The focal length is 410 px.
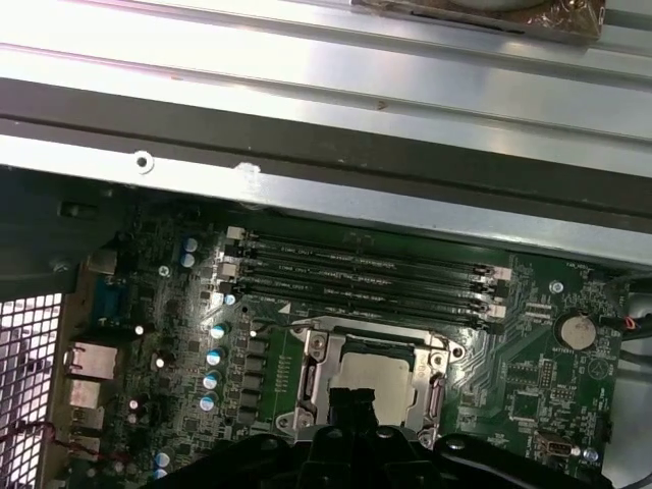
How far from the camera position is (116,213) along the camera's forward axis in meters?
0.186

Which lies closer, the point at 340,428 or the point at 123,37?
the point at 340,428

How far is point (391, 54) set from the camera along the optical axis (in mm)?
260

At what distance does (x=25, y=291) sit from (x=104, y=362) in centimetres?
5.5

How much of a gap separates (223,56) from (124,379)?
0.208 m

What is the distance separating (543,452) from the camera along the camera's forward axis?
0.772ft

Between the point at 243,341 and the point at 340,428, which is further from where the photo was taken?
the point at 243,341

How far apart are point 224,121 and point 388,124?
0.642 ft

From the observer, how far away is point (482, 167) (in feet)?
0.281

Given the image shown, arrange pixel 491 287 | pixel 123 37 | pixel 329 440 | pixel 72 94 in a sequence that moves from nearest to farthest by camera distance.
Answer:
1. pixel 72 94
2. pixel 329 440
3. pixel 491 287
4. pixel 123 37

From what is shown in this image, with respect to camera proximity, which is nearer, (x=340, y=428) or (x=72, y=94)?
(x=72, y=94)

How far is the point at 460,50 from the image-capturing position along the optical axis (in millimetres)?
260

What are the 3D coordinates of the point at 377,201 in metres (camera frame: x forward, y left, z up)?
(0.087, -0.012, 0.010)

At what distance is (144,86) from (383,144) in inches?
9.17

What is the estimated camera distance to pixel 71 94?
8.6 cm

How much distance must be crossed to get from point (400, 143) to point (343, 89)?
0.193 metres

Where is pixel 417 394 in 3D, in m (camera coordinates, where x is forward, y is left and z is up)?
(0.228, -0.053, -0.082)

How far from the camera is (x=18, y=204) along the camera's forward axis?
126mm

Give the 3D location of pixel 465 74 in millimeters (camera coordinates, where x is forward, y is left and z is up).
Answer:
(261, -92, 113)

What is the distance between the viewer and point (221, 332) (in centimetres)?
22.7

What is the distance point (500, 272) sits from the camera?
8.62 inches

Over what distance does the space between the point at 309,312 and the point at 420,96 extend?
155 millimetres

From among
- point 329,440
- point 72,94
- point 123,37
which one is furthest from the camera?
point 123,37
